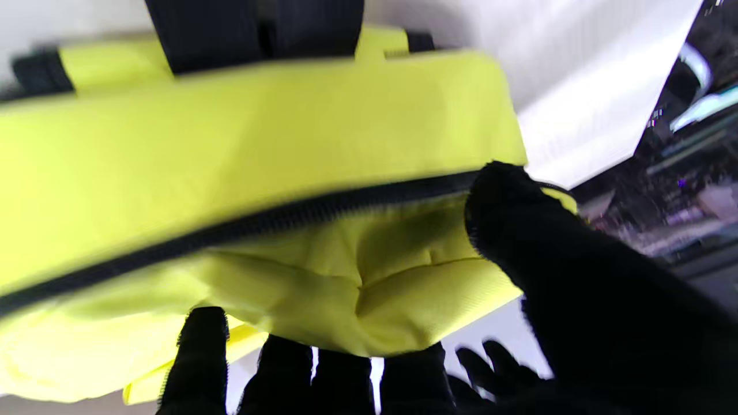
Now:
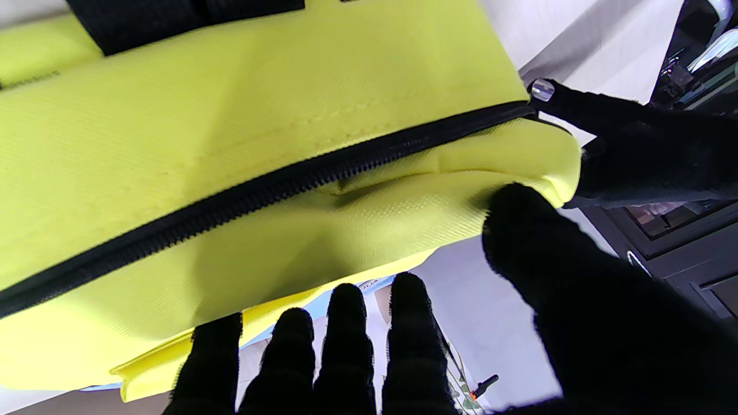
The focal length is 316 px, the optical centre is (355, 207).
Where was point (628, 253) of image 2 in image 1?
hidden
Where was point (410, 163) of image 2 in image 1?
[430, 205]
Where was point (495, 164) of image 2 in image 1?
hidden
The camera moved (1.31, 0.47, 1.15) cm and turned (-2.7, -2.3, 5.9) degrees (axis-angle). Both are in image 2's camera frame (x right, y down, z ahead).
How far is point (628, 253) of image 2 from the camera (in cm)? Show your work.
Same point in image 1: hidden, so can't triangulate
Depth by eye ≈ 81.7 cm
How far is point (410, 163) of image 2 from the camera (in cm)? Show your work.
Same point in image 1: (430, 205)
Lens distortion: small
Without the rotation = (430, 205) rotated by (2.7, 2.3, -5.9) degrees = (442, 182)
Shift in x = 442 - 410 = 32 px
Pixels from centre = 442 - 355 = 87 px
Depth = (focal length · move right - pixels from centre · move ahead) / shift = (316 · 1.31 - 87 · 1.15) / 32 = (413.96 - 100.05) / 32 = 313.91 / 32 = 9.8 cm
